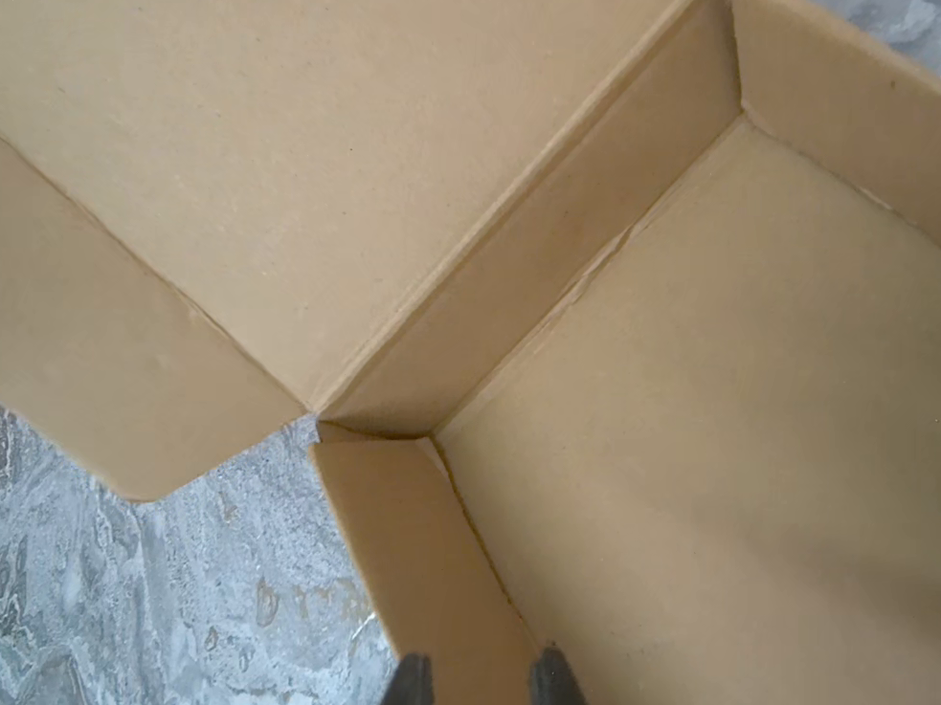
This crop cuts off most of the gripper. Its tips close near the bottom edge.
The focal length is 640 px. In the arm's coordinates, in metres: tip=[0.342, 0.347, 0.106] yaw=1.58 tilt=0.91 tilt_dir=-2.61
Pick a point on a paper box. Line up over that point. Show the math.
Paper box: pixel (846, 454)
Spot straight below the gripper: (673, 622)
Offset right in the picture ≈ 0.045 m
Offset up in the picture ≈ 0.038 m
Picture right, in the arm's axes = (cos(yaw), sin(yaw)) = (cos(1.58), sin(1.58)) = (-0.009, 1.000)
Picture up, in the arm's axes = (-sin(yaw), cos(yaw)) = (-1.000, -0.009)
Move = offset right · picture right + offset up · picture up = 0.045 · (-0.009, 1.000) + 0.038 · (-1.000, -0.009) = (-0.038, 0.045) m
Target = tip + move = (0.342, 0.347) + (-0.038, 0.045) = (0.304, 0.392) m
Distance to move = √((-0.038)² + 0.045²) = 0.059 m
Already lined up (within 0.02 m)? 0.059 ≥ 0.02, so no
